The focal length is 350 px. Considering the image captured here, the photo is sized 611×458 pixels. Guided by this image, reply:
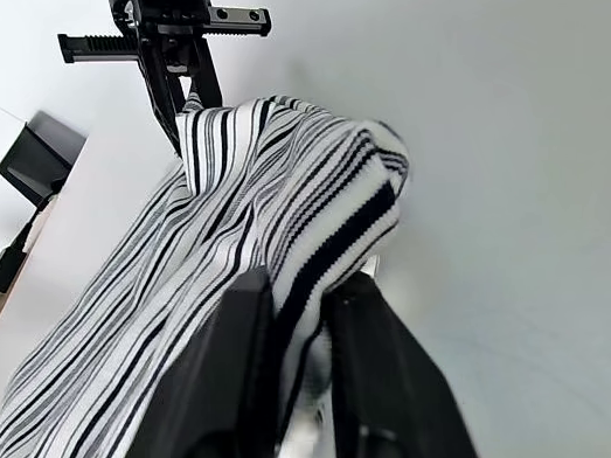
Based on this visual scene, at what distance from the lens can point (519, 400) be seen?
91 mm

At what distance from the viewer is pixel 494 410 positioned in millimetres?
93

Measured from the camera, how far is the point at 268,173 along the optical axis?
0.141m

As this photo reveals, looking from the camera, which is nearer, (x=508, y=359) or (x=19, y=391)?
(x=508, y=359)

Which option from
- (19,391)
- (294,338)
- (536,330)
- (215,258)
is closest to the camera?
(294,338)

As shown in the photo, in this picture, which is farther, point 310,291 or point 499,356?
point 499,356

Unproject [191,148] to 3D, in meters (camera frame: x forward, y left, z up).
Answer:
(0.182, 0.057, 0.040)

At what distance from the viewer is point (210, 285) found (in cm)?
12.4

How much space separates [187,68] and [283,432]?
0.229 metres

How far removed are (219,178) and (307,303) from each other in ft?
0.386

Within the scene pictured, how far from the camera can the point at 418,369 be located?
6.0cm

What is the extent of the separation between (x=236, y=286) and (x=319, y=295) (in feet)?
0.055

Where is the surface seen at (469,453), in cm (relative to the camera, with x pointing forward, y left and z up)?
(4.9, -2.4, -3.3)

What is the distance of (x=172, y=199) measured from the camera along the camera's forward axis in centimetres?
20.9

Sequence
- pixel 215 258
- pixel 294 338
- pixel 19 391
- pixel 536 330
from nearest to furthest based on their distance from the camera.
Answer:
pixel 294 338
pixel 536 330
pixel 215 258
pixel 19 391

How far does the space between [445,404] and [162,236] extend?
0.172 m

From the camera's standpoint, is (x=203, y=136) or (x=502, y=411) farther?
(x=203, y=136)

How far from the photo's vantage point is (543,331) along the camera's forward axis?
9.6 centimetres

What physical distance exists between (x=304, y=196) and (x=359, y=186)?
0.012m

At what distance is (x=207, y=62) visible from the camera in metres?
0.239

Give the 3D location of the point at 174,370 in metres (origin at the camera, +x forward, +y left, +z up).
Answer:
(0.061, 0.023, -0.025)

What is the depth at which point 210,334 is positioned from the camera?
61 mm
